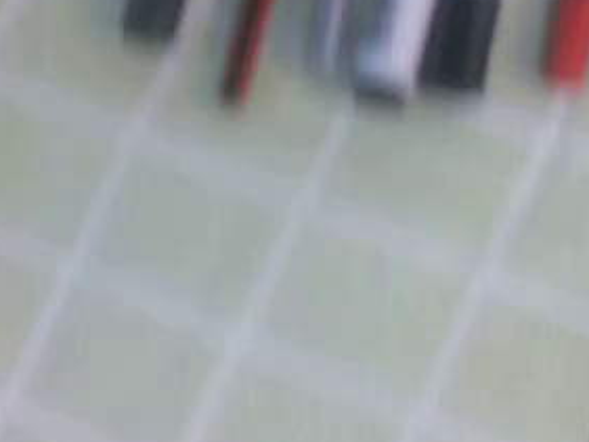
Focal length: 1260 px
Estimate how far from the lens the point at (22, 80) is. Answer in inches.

13.0

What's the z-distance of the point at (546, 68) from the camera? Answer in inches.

12.5

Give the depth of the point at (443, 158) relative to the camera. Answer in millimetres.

318

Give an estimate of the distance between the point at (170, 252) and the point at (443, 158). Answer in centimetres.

7.2

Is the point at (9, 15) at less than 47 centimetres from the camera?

yes

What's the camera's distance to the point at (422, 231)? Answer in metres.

0.316

